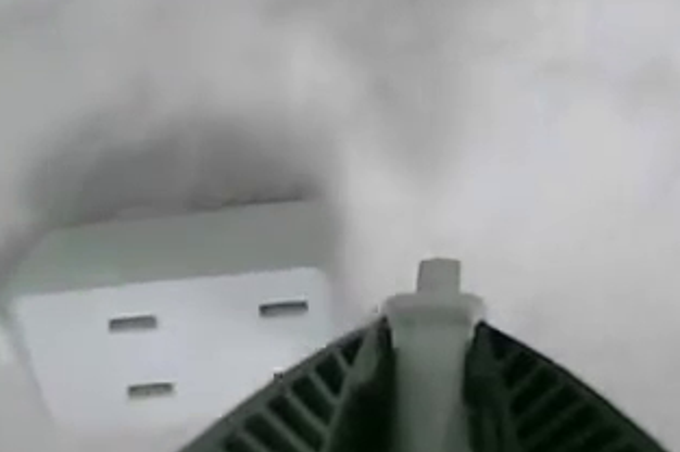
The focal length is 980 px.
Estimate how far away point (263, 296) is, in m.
0.146
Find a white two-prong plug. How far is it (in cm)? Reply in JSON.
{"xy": [426, 403], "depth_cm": 12.4}
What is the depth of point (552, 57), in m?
0.159
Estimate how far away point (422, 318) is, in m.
0.130
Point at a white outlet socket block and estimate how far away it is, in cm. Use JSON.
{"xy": [172, 307], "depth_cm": 14.7}
